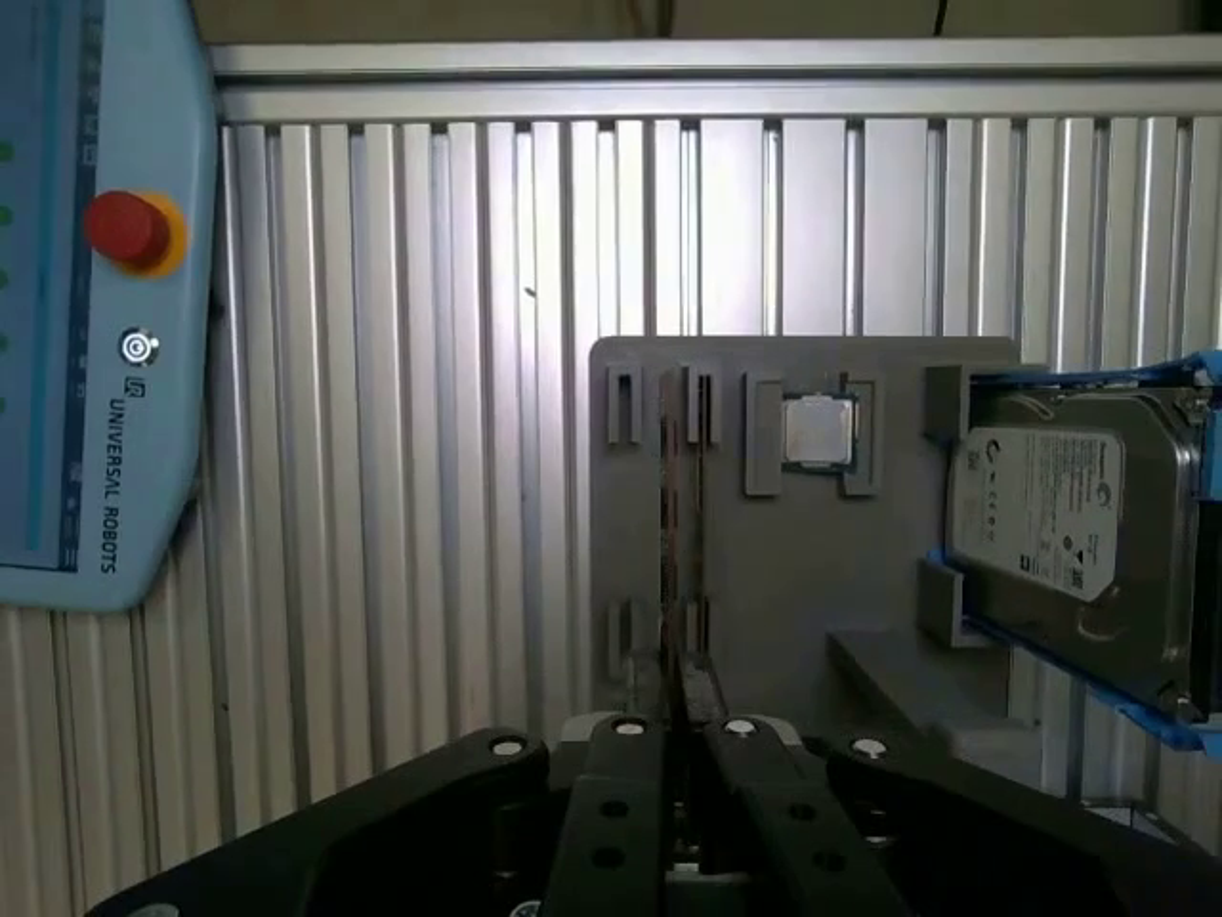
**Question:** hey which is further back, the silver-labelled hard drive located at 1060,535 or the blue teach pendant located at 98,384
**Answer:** That would be the blue teach pendant.

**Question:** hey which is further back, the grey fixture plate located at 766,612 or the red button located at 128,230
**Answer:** That would be the grey fixture plate.

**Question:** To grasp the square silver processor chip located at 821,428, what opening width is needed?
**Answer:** 3.2 centimetres, roughly.

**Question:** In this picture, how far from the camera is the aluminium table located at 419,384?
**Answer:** Maybe 36.6 centimetres.

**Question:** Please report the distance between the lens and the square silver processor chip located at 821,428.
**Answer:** It's about 35.1 centimetres away.

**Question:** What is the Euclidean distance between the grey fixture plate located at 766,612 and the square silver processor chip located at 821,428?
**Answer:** My estimate is 9.3 centimetres.

